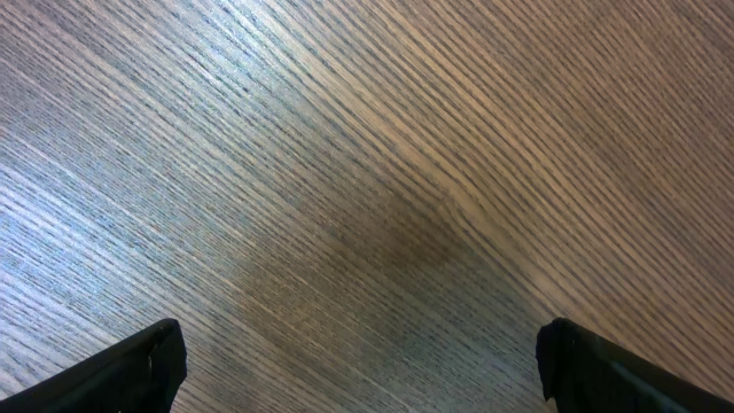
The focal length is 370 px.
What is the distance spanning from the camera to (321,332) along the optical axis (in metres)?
0.12

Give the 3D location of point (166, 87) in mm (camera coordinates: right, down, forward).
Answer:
(-61, -36, 111)

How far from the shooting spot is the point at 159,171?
0.11 m

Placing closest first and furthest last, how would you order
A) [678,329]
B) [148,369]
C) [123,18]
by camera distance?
1. [148,369]
2. [123,18]
3. [678,329]

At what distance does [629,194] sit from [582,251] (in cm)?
2.5

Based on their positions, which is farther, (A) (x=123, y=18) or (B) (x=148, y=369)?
(A) (x=123, y=18)

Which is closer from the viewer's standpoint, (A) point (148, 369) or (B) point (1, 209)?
(A) point (148, 369)

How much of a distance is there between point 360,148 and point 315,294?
0.05 metres

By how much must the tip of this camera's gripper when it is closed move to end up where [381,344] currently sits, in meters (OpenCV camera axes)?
(0.005, 0.013, 0.030)

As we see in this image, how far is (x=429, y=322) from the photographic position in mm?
126

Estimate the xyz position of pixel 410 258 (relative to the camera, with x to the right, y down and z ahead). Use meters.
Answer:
(0.013, 0.017, 0.123)

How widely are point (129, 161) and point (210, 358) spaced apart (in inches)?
2.66

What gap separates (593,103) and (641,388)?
9.1cm

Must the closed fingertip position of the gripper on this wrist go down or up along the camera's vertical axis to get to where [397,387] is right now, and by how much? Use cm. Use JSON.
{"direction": "down", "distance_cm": 2.8}

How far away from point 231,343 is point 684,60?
0.18 metres

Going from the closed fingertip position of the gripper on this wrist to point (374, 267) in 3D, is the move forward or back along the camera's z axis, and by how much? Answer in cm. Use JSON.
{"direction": "forward", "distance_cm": 2.7}

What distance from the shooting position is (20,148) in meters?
0.11

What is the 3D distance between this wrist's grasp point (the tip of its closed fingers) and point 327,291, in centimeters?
3.0

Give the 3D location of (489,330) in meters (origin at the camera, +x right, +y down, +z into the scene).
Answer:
(0.041, 0.043, 0.128)

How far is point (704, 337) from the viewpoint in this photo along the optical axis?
0.443 ft

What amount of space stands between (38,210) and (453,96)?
132 millimetres

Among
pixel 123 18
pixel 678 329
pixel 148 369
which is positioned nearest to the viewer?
pixel 148 369

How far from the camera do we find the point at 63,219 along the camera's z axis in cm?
11.3

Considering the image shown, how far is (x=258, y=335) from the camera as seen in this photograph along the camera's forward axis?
0.400ft

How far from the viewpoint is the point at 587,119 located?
4.80 inches

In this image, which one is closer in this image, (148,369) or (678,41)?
(148,369)

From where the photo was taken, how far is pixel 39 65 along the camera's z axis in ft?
0.35
